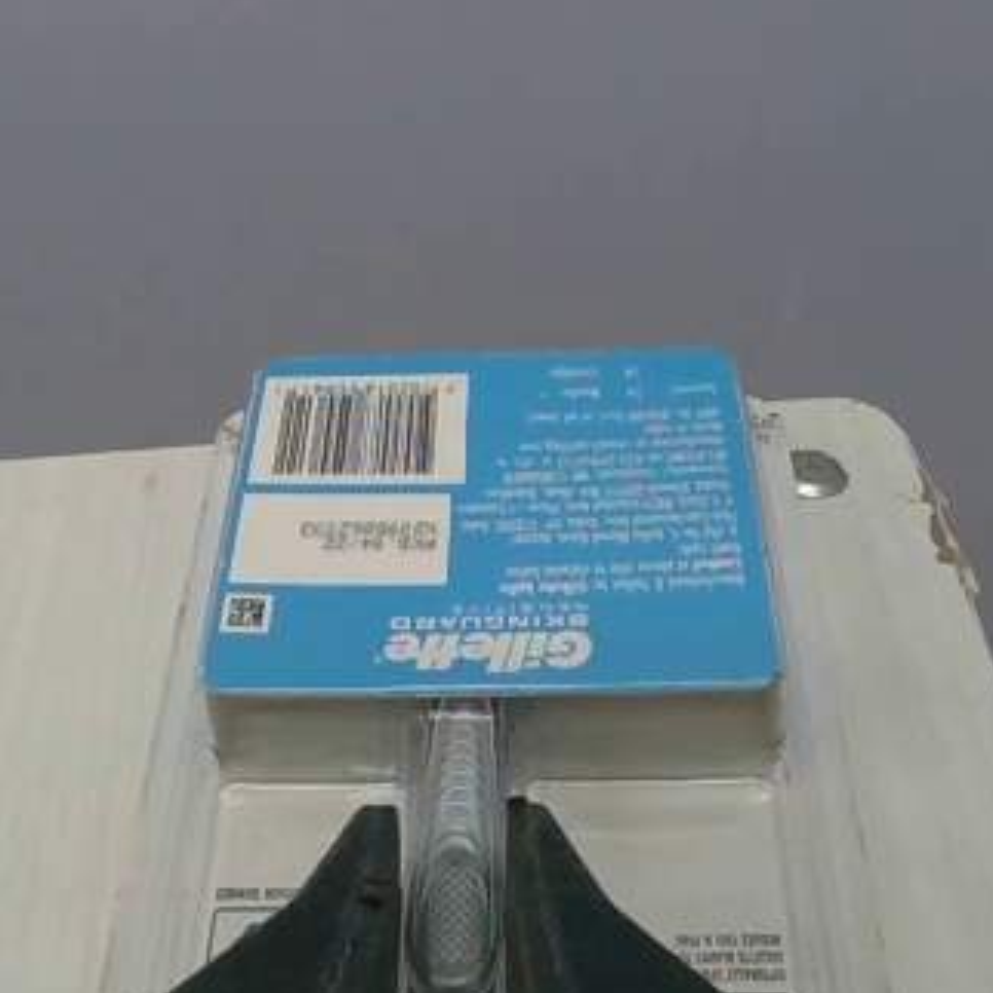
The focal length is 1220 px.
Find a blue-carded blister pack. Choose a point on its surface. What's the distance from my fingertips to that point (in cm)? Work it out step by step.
Where the fingertips would meet: at (455, 835), depth ~ 14.9 cm
Blue-carded blister pack: at (454, 525), depth ~ 18.2 cm
Forward = object depth - fingertip depth = 18.2 - 14.9 = 3.3 cm
Right of the fingertips ~ 0.0 cm
Down from the fingertips ~ -4.2 cm
Distance = sqrt(forward**2 + right**2 + down**2) = sqrt(3.3**2 + 0.0**2 + (-4.2)**2) = 5.3 cm
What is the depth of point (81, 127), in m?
0.255
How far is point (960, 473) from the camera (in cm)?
31.0
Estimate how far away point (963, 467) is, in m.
0.309
